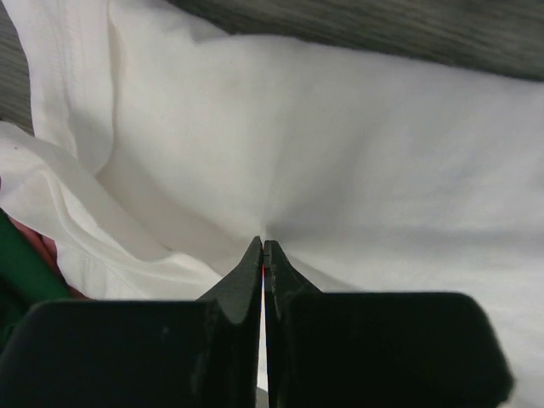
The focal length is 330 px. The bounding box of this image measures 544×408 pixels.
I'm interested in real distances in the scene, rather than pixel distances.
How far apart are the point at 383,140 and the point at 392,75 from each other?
22mm

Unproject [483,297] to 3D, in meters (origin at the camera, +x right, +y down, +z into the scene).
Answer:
(0.085, 0.037, 0.134)

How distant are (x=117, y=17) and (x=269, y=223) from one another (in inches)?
3.92

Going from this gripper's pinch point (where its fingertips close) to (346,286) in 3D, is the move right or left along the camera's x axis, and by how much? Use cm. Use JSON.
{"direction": "right", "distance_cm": 3.7}

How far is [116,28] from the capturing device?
12.5 centimetres

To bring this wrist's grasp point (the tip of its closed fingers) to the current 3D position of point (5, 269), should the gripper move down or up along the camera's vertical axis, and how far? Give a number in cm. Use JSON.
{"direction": "down", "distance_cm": 2.1}

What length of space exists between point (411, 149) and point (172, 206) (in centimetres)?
11.3

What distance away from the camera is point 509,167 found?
0.366ft

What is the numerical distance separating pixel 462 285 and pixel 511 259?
2.0cm

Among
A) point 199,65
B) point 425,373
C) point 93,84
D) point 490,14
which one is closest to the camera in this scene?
point 425,373

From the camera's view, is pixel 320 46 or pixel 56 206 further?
pixel 56 206

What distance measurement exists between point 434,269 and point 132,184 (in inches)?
5.76

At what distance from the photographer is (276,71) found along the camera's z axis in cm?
11.7

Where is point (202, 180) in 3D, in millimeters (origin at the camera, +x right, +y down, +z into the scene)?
(-32, -11, 152)

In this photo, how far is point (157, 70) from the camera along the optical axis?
0.426 feet

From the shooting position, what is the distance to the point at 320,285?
15.8 centimetres

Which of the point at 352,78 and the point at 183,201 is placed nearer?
the point at 352,78

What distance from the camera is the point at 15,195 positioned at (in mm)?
145

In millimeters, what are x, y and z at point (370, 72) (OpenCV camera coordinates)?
(33, -45, 113)

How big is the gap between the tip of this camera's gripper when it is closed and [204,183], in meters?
0.040

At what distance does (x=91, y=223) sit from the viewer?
15.1 cm

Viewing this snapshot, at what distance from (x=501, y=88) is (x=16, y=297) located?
0.280 metres

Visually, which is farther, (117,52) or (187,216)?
(187,216)

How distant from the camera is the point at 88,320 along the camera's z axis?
1.28 inches

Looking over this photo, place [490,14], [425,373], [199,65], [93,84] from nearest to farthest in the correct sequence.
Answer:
[425,373] → [490,14] → [199,65] → [93,84]

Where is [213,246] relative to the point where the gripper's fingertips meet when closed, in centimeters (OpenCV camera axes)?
(-2.6, 0.2, 1.9)

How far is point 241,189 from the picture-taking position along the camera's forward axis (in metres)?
0.147
